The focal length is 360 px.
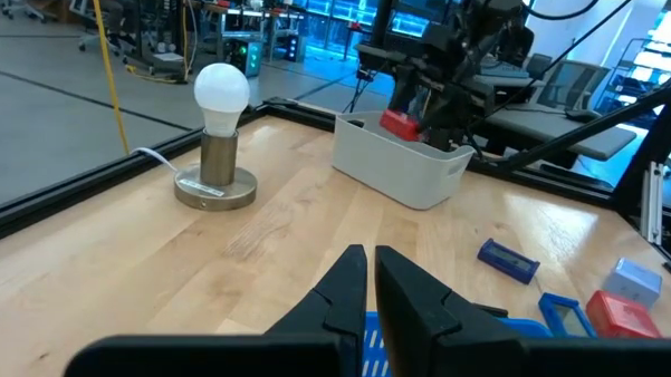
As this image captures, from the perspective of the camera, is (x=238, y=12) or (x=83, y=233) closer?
(x=83, y=233)

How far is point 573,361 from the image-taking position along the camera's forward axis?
0.115 feet

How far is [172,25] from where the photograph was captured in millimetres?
3899

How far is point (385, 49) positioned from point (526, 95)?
1.885ft

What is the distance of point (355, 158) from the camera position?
563 mm

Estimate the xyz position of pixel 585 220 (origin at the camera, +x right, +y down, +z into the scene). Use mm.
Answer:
(438, 56, 627)

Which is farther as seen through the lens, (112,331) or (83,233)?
(83,233)

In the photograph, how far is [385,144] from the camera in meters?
0.518

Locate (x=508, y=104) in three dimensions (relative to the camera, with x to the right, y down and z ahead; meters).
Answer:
(0.586, -0.285, 1.223)

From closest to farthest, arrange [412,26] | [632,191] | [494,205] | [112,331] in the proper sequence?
1. [112,331]
2. [494,205]
3. [632,191]
4. [412,26]

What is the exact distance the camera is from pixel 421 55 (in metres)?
0.543

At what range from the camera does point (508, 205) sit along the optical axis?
611mm

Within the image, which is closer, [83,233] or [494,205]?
[83,233]

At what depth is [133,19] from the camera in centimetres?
386.9

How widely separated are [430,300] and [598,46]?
4425mm

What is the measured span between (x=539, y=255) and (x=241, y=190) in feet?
1.294

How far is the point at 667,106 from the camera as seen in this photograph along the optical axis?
24.11 inches

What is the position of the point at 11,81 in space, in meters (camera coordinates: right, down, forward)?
(-2.791, -0.919, 3.106)

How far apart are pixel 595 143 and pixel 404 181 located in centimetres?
62.0

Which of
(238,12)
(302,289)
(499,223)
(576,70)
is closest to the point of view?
(302,289)

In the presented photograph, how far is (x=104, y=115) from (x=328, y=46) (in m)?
2.423

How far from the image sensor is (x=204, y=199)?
0.402 meters

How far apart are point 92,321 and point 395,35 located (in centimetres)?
112.8
